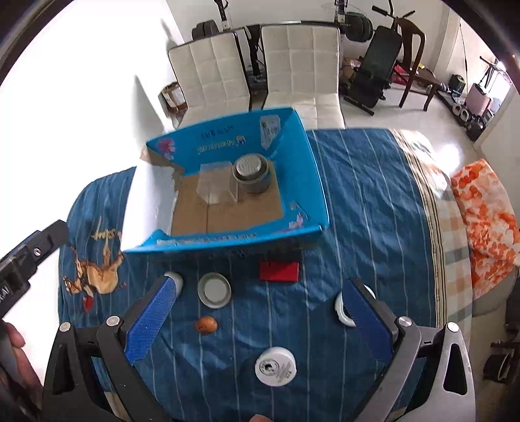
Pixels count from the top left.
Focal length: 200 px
Depth to the grey round tin, please. (in inches) Tell me briefly.
About 14 inches.
Depth to the grey round lid, please. (in inches) Tell me briefly.
About 13 inches.
Depth to the blue cardboard box, please. (in inches) Tell me briefly.
About 12 inches.
Depth to the white round puck, please. (in inches) Tell me briefly.
About 10 inches.
Depth to the red block, please. (in inches) Tell me briefly.
About 13 inches.
Tell me if the red block would slide into a 0.6 inches opening without touching the sides.
No.
Please estimate the real-world length of the red block, taking its longest visible dimension. (in inches) Answer in a sentence.
It measures roughly 3 inches.
